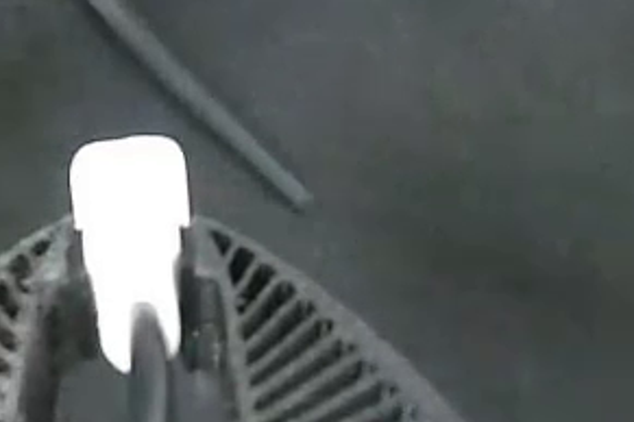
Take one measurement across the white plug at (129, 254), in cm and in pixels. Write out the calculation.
True size: about 1.3 cm
Opposite edges: (82, 259), (182, 249)
Apparent size = sqrt((182 - 82)^2 + (259 - 249)^2) = 100 px
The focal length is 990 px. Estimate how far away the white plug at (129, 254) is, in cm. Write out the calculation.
Distance = focal length * true size / apparent size = 990 * 1.3 / 100 = 12.9 cm
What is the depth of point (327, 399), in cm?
9.7
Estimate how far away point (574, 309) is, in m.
0.215
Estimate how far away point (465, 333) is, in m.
0.213
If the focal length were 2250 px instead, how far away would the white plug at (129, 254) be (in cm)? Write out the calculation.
Distance = focal length * true size / apparent size = 2250 * 1.3 / 100 = 29.2 cm
